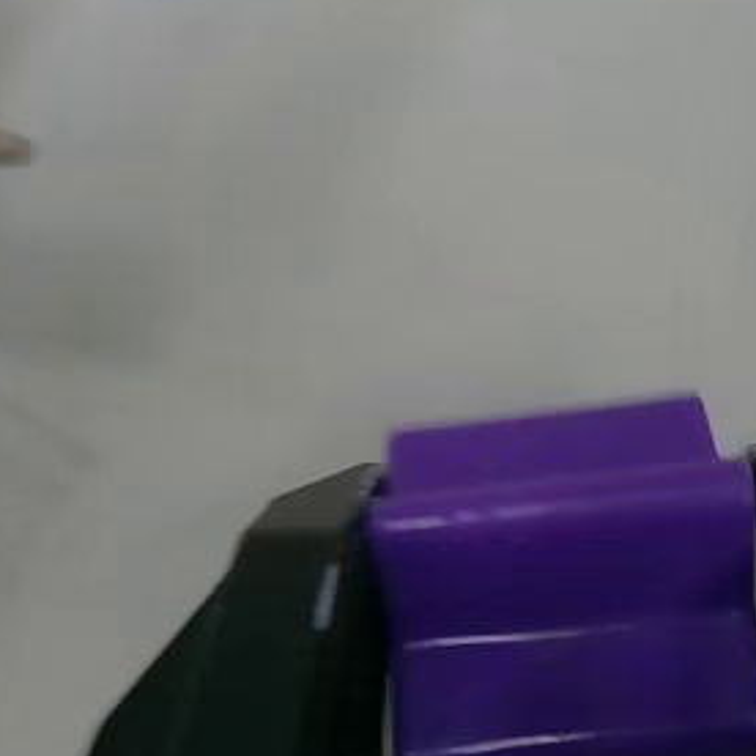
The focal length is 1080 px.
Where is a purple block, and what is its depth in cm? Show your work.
Location: (562, 620)
Opposite edges: (387, 615), (755, 577)
Apparent size = √((755 − 387)² + (615 − 577)²) = 370 px
Actual size ≈ 3.0 cm
Depth = focal length × actual size ÷ apparent size = 1080 × 3.0 ÷ 370 = 8.8 cm
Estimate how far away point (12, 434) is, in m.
0.127
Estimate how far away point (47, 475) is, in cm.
12.4
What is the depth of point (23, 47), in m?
0.164
